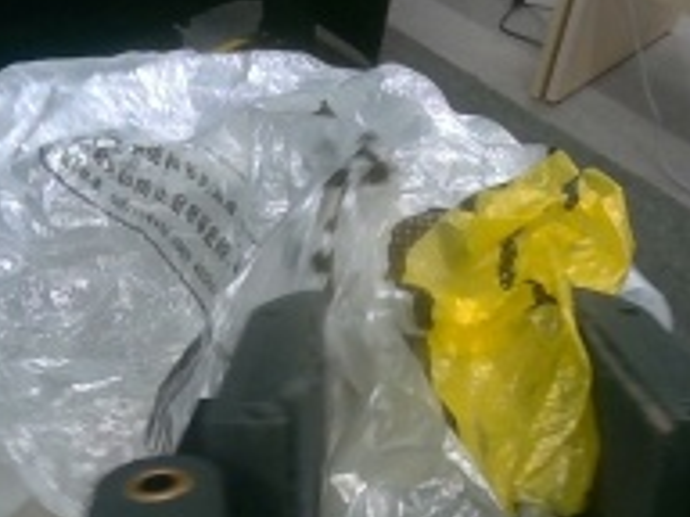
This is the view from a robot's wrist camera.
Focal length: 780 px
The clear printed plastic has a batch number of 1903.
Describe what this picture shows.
A dark gripper is in front of a crumpled yellow plastic bag and a large clear plastic bag with dark printing, with a grey floor behind.
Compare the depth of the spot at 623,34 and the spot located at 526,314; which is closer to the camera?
The spot located at 526,314 is in front.
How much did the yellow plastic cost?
Can't tell from the photo
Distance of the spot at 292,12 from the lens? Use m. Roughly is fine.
That's 1.6 m.
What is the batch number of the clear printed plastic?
Its batch number is 1903.
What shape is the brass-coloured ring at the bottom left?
Round, like an oval from this angle
